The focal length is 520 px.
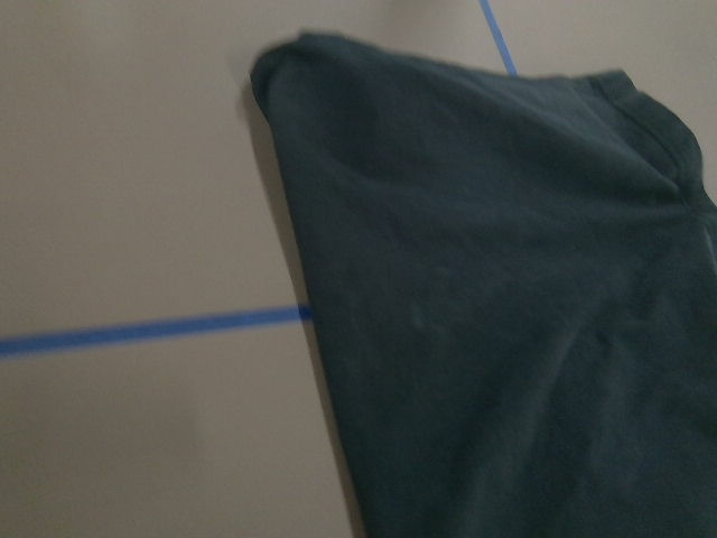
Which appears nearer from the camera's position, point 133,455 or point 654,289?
point 133,455

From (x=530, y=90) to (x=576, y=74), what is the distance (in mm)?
82

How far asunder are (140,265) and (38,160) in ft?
0.260

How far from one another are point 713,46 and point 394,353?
53.6cm

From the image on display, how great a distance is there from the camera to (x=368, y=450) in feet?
0.894

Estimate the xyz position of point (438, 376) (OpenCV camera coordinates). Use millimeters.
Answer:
(45, 59, 294)

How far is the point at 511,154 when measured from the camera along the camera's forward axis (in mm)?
365

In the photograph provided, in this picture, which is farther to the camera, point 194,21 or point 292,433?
point 194,21

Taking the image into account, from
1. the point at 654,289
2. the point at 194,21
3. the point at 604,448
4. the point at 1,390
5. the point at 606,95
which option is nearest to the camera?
the point at 1,390

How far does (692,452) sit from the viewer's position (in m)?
0.334

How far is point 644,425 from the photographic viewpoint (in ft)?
1.086

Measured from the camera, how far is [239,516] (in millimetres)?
247

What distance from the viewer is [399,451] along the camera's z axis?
27.5 cm

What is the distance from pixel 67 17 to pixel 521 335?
1.111 feet

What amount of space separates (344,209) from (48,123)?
0.171m

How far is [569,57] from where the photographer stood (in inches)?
18.37

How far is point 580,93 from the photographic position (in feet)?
1.411

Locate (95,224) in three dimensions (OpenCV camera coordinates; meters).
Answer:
(-0.139, -0.025, 0.276)

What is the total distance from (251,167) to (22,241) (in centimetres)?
12.8

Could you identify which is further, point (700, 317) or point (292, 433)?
point (700, 317)

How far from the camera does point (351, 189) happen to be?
1.039 ft

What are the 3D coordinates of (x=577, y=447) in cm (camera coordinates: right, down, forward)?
(12.9, 10.4, 30.8)

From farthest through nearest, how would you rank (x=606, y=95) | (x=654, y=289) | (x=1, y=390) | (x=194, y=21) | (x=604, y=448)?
(x=606, y=95)
(x=654, y=289)
(x=194, y=21)
(x=604, y=448)
(x=1, y=390)
